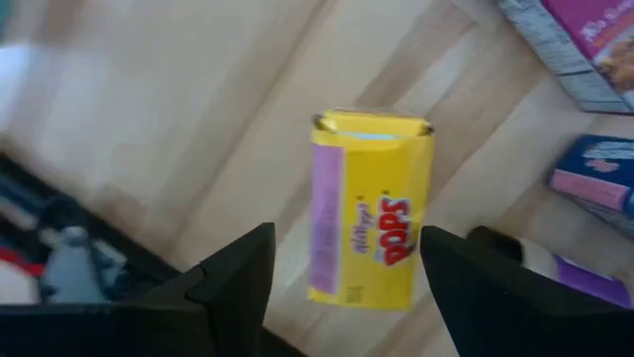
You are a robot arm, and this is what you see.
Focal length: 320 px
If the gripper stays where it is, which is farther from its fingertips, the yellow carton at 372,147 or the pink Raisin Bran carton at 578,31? The pink Raisin Bran carton
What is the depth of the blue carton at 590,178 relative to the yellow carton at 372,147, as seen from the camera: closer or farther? Farther
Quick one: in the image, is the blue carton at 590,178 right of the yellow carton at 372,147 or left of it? Right
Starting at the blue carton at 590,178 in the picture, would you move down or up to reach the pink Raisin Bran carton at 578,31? Up
